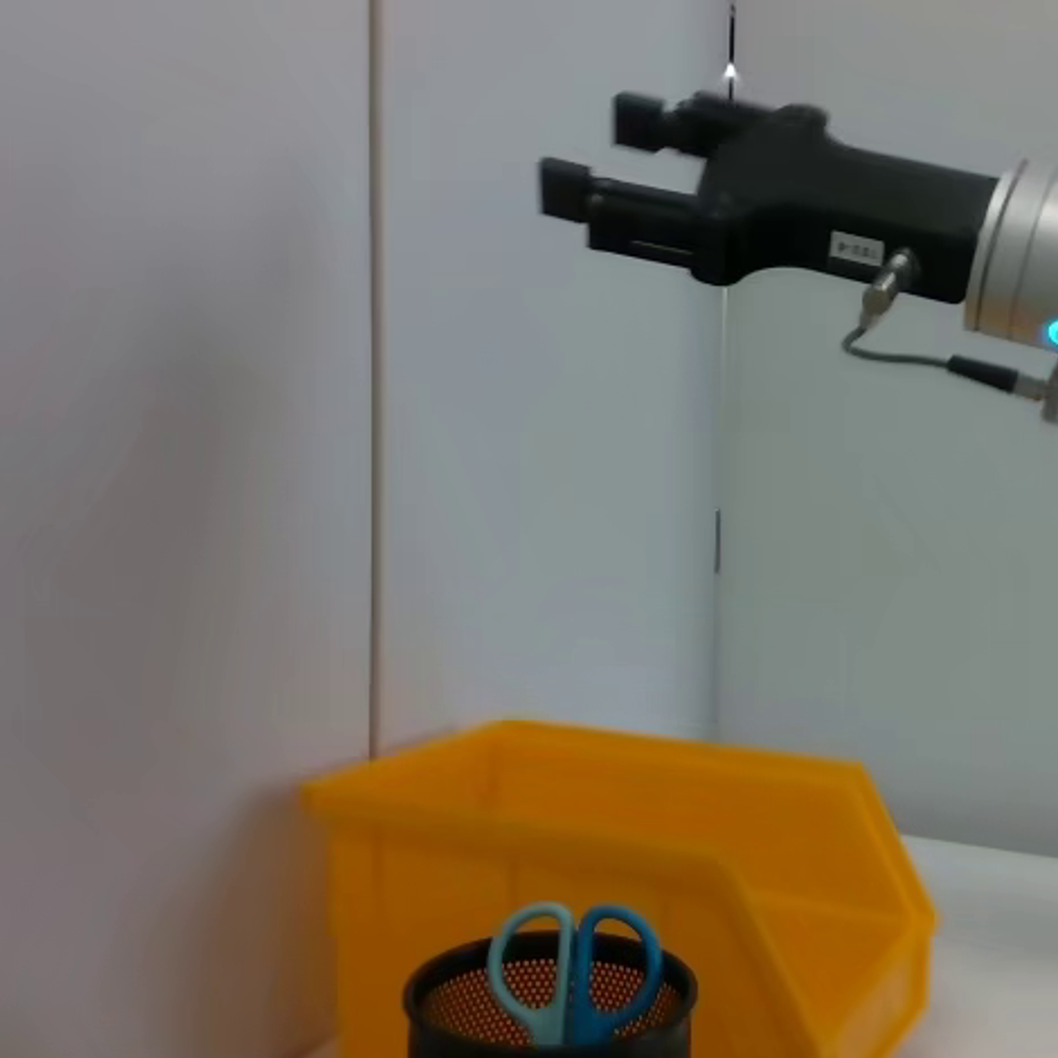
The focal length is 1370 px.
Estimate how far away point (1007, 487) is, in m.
0.875
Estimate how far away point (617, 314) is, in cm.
77.6
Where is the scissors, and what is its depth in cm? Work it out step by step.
Pixel: (566, 1023)
Edges: (487, 974), (660, 974)
Span in pixels = 660 - 487 = 173 px
True span: about 5.1 cm
Distance from the camera = focal length * true span / span in pixels = 1370 * 5.1 / 173 = 40.4 cm
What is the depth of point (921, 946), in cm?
56.3
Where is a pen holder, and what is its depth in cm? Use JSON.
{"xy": [440, 1029], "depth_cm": 35.8}
